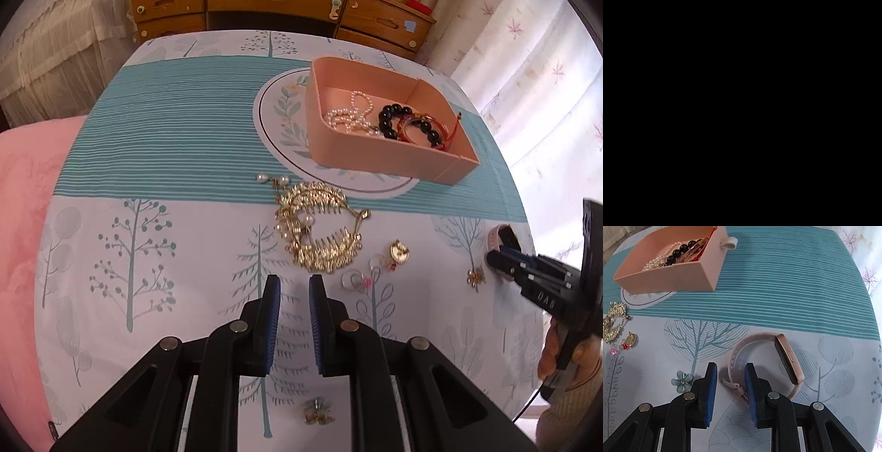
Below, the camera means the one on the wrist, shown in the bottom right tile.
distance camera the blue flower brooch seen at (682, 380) Approximately 13.4 cm.
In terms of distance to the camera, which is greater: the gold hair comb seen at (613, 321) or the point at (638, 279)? The gold hair comb seen at (613, 321) is deeper.
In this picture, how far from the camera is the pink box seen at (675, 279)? That's 15.3 cm.
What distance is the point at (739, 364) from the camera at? About 13.6 cm from the camera.
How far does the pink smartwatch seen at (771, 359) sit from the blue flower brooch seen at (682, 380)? Around 8.9 cm.
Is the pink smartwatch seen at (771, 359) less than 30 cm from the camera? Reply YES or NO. YES
